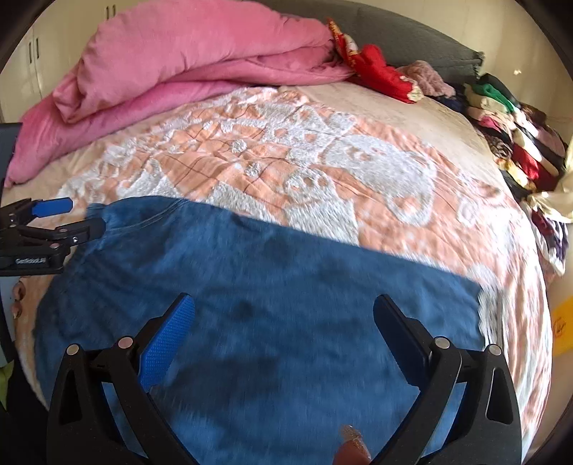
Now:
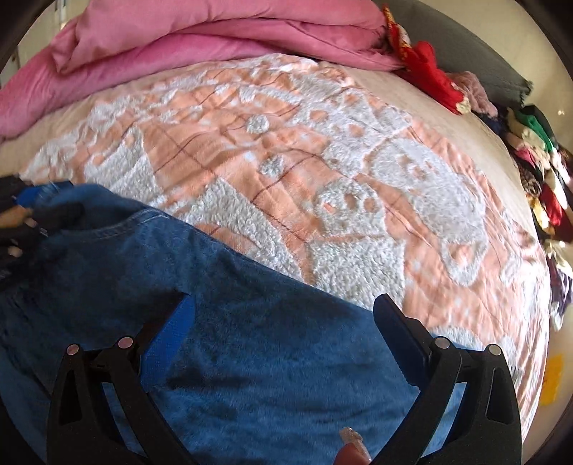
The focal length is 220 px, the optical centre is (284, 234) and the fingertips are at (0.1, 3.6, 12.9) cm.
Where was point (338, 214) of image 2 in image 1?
[301, 191]
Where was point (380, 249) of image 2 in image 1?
[333, 206]
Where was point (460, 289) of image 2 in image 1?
[410, 226]
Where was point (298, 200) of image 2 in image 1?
[273, 187]
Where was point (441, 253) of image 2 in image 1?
[388, 205]
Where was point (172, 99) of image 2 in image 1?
[172, 137]
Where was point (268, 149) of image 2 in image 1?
[248, 159]
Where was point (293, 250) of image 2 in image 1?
[274, 213]
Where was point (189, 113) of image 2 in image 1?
[189, 145]
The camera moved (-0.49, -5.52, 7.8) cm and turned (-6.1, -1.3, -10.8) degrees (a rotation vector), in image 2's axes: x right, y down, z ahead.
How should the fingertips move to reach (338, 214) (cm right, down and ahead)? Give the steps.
In image 1: (301, 191)
Lens distortion: small
Corrected for the turn = (301, 191) rotated by (6.1, 1.3, 10.8) degrees = (317, 171)
Disparity in y = 171 - 214 = -43 px
Pixels from centre = 171 - 234 = -63 px
Depth = (focal length * move down - pixels from centre * move ahead) / disparity = (220 * (-5.52) - (-63) * 7.8) / (-43) = (-1214.4 - (-491.4)) / (-43) = -723 / (-43) = 16.8 cm
Right of the camera = (x - centre x) * depth / focal length = (338 - 284) * 16.8 / 220 = 4.1 cm
Down from the camera = (y - centre y) * depth / focal length = (214 - 234) * 16.8 / 220 = -1.5 cm
From the fingertips = (right, down, depth) - fingertips = (4.1, -1.5, 16.8) - (0.1, 3.6, 12.9) = (4.0, -5.1, 3.9) cm
Between the fingers? no
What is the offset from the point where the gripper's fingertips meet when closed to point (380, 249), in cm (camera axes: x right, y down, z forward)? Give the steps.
In image 1: (333, 206)
Lens distortion: small
Corrected for the turn = (333, 206) rotated by (6.1, 1.3, 10.8) degrees = (346, 192)
Disparity in y = 192 - 249 = -57 px
Pixels from centre = 192 - 234 = -42 px
Depth = (focal length * move down - pixels from centre * move ahead) / disparity = (220 * (-5.52) - (-42) * 7.8) / (-57) = (-1214.4 - (-327.6)) / (-57) = -886.8 / (-57) = 15.6 cm
Right of the camera: about 7.3 cm
Down from the camera: about 1.1 cm
From the fingertips = (right, down, depth) - fingertips = (7.3, 1.1, 15.6) - (0.1, 3.6, 12.9) = (7.2, -2.5, 2.7) cm
Between the fingers? no
